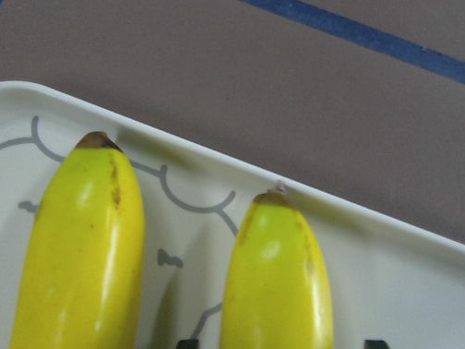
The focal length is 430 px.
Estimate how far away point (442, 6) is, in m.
0.191
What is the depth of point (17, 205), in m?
0.165
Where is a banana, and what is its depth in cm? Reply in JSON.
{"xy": [80, 282], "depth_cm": 13.0}
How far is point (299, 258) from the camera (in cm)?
14.1
